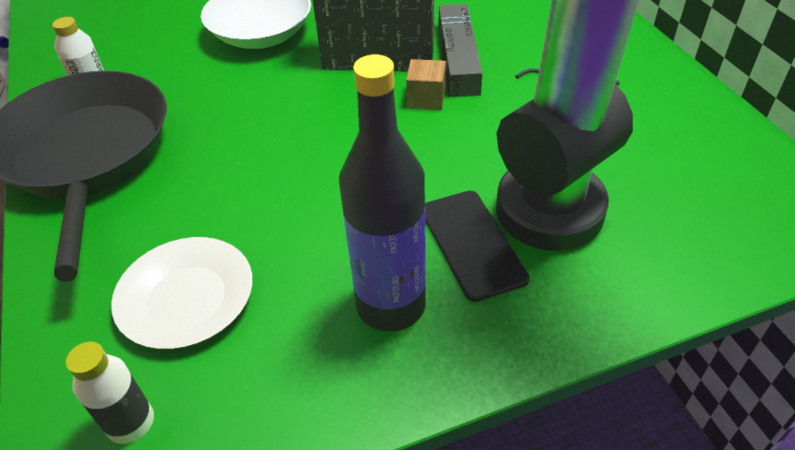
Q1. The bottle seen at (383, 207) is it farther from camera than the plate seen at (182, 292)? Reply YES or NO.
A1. NO

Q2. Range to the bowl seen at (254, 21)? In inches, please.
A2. 44.5 inches

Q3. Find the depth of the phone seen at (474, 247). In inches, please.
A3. 30.4 inches

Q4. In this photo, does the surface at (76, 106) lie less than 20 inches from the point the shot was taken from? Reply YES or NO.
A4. NO

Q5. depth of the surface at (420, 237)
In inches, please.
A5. 24.7 inches

